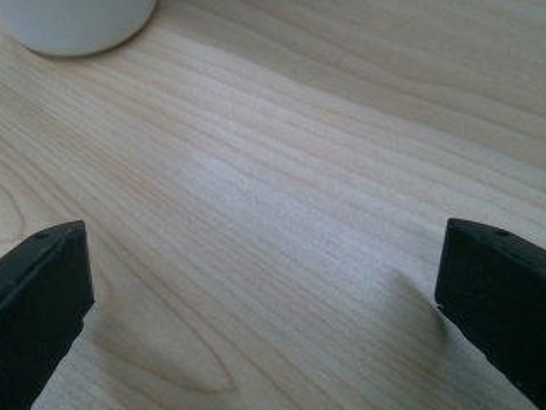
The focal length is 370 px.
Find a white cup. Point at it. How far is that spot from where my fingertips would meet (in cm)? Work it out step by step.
Where the fingertips would meet: at (258, 233), depth ≈ 11.2 cm
White cup: at (63, 28), depth ≈ 13.5 cm
Ahead = object depth − fingertip depth = 13.5 − 11.2 = 2.3 cm
Right of the fingertips ≈ -7.0 cm
Down from the fingertips ≈ -7.4 cm
Straight-line distance = √(ahead² + right² + down²) = √(2.3² + (-7.0)² + (-7.4)²) = 10.4 cm
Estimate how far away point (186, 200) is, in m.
0.12
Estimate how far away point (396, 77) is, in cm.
13.9
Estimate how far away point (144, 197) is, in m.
0.12
